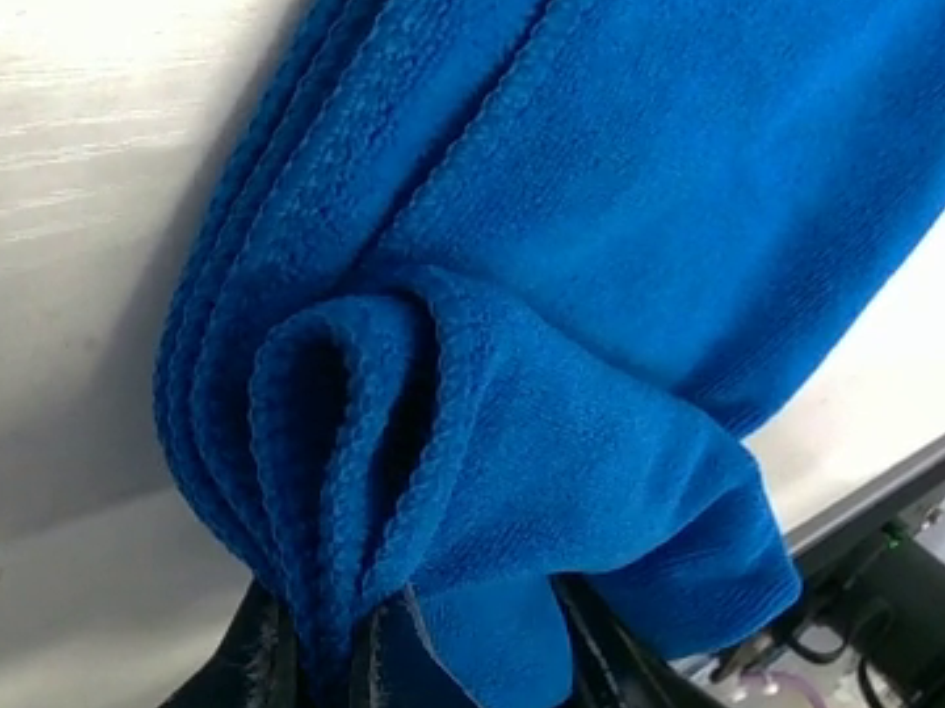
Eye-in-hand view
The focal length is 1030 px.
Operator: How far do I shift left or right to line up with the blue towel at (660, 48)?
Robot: 1.8 inches right
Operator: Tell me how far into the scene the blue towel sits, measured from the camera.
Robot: 5.6 inches
